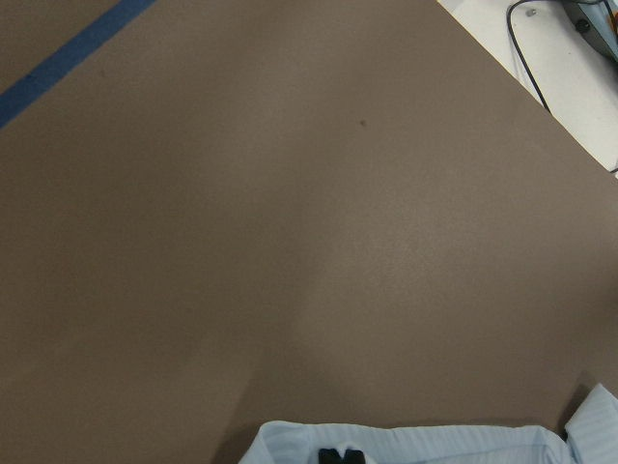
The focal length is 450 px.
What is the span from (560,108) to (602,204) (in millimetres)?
224

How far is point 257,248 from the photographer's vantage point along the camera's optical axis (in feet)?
0.679

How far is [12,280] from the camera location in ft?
0.543

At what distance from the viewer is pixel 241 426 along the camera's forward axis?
0.186 metres

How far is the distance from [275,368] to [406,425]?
0.073 metres

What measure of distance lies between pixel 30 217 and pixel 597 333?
0.319 meters

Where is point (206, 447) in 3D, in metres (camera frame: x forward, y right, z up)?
(0.179, -0.041, -0.085)

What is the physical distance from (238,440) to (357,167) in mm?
143

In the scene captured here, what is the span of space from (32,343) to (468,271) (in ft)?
0.698

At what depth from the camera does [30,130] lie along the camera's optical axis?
0.589ft

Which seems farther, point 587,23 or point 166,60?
point 587,23

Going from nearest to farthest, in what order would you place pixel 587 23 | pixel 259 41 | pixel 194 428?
pixel 194 428
pixel 259 41
pixel 587 23

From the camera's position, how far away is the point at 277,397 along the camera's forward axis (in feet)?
0.640

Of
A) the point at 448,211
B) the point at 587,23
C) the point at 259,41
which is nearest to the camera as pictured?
the point at 259,41

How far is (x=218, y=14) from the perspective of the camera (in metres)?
0.227

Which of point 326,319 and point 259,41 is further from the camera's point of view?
point 259,41

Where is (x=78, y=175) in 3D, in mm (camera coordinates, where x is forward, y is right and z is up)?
(183, -94, 24)

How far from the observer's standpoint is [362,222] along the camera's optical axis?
0.765 ft

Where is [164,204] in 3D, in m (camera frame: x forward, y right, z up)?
(0.195, -0.063, 0.013)

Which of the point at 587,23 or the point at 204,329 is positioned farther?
the point at 587,23

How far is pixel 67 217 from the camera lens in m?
0.178

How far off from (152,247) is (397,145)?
145 millimetres

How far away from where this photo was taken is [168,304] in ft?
0.609
